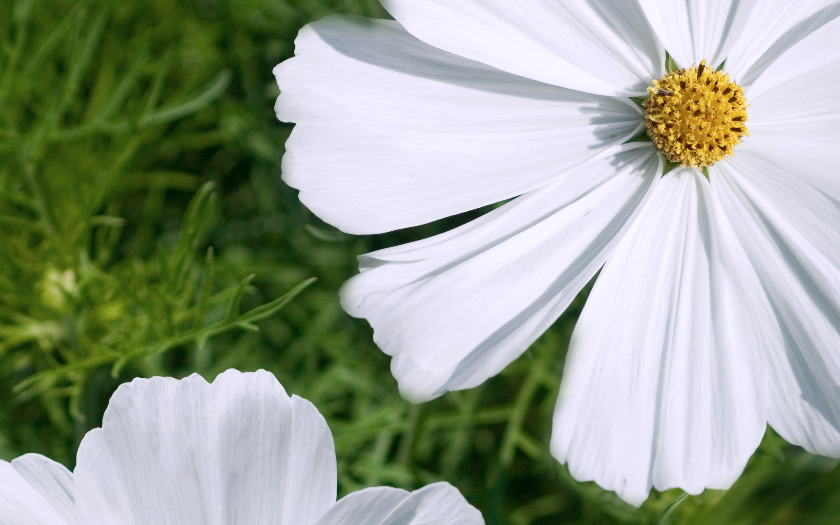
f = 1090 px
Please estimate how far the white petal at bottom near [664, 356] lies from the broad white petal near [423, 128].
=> About 3.3 centimetres.
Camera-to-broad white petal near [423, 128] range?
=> About 10.9 centimetres.
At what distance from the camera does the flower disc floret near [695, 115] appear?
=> About 11.2 centimetres.
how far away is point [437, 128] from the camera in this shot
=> About 11.0 centimetres.
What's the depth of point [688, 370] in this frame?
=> About 10.8 centimetres.
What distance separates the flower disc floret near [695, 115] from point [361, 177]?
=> About 3.5 centimetres.
